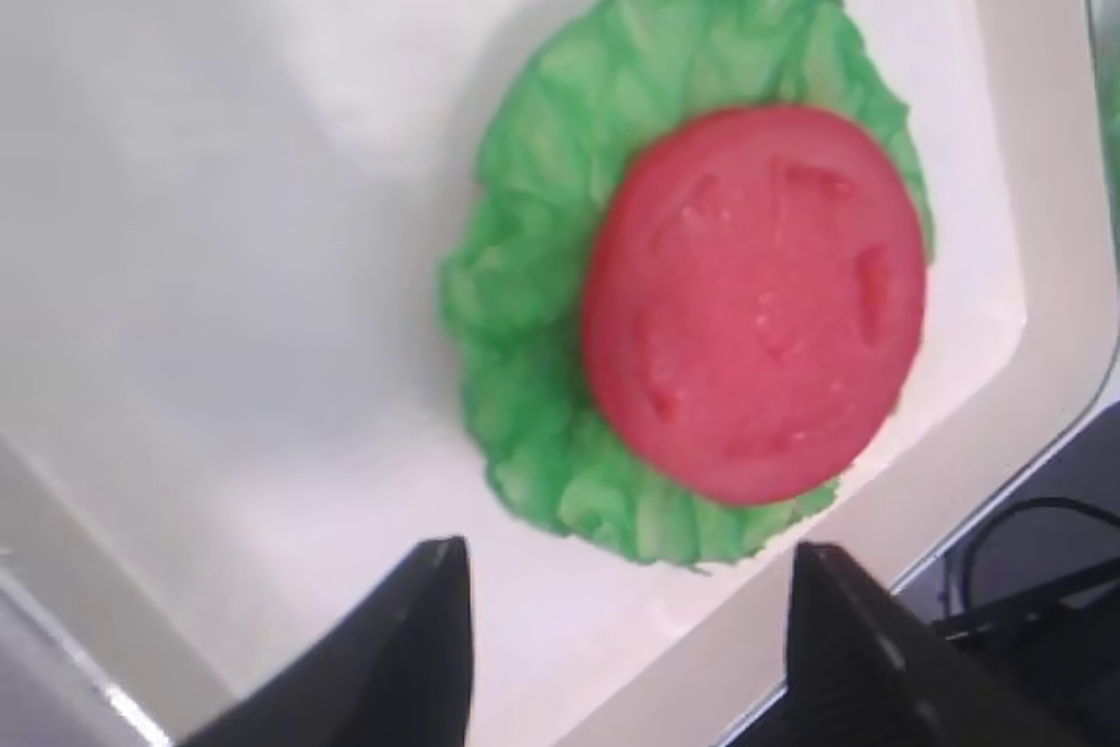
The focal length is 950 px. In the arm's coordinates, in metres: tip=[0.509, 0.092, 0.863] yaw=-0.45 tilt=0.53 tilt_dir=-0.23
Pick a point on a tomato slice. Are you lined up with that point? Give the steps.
Tomato slice: at (752, 313)
Going straight down, the gripper lands at: (458, 433)
Offset right in the picture ≈ 0.053 m
Offset up in the picture ≈ 0.019 m
Picture right, in the arm's axes = (cos(yaw), sin(yaw)) = (cos(-0.45), sin(-0.45)) = (0.900, -0.435)
Picture up, in the arm's axes = (-sin(yaw), cos(yaw)) = (0.435, 0.900)
Move = offset right × picture right + offset up × picture up = 0.053 × (0.900, -0.435) + 0.019 × (0.435, 0.900) = (0.056, -0.006) m
New position = tip + move = (0.509, 0.092) + (0.056, -0.006) = (0.565, 0.086) m
Distance to move = √(0.056² + (-0.006)²) = 0.056 m
Lined up (within 0.02 m)? 0.056 ≥ 0.02, so no
